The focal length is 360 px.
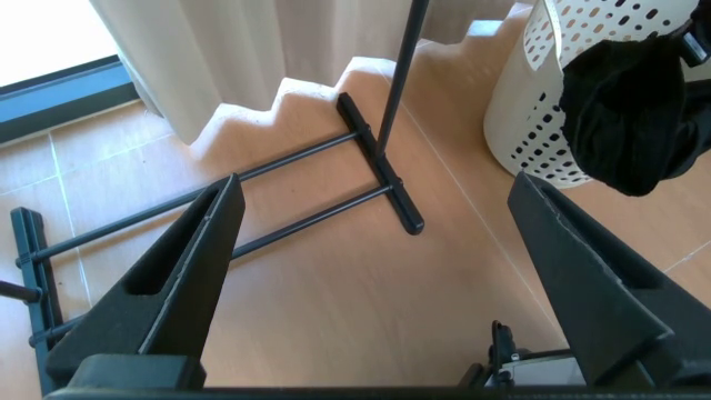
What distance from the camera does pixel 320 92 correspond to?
988 millimetres

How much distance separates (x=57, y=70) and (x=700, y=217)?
163.9cm

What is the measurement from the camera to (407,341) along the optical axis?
2.441 ft

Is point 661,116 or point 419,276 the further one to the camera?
point 419,276

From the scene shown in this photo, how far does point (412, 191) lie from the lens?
889mm

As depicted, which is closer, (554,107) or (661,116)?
(661,116)

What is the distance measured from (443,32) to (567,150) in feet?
1.624

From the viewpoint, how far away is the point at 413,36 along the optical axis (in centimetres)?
54.4

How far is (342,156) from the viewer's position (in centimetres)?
91.7

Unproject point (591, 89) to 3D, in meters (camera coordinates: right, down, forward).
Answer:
(0.391, -0.182, 0.585)

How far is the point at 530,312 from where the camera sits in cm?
78.3

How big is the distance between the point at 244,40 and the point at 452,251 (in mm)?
629

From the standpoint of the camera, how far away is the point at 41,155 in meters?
0.858

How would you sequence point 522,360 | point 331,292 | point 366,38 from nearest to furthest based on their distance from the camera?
point 522,360 → point 331,292 → point 366,38

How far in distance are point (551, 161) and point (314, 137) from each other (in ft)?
1.833

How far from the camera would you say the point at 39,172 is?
0.839m

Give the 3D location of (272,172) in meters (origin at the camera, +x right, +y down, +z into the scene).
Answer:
(-0.192, -0.068, 0.885)

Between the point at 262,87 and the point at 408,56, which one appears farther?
the point at 262,87

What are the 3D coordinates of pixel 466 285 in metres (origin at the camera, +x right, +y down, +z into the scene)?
(0.253, 0.186, 0.801)

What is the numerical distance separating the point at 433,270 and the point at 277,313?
0.352 metres

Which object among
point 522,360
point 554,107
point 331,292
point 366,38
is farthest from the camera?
point 366,38

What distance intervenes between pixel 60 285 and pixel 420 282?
758mm

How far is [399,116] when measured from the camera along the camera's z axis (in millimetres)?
976
